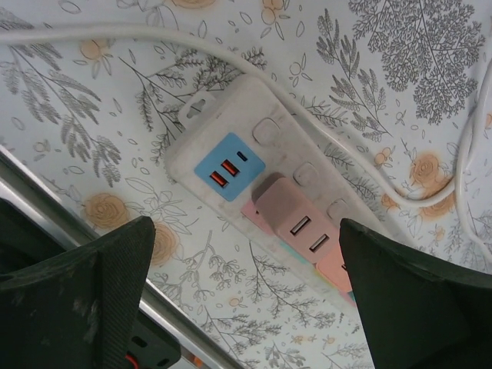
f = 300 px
> Describe the pink plug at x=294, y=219's position with the gripper's fingertips as the reference point: three values x, y, z in inches, camera axes x right, y down, z forward.
(1.0, 0.0, 0.4)
> vector from the fingertips to the power strip, camera axes (x right, y down, z forward), in inches?
(0.0, -1.9, 1.3)
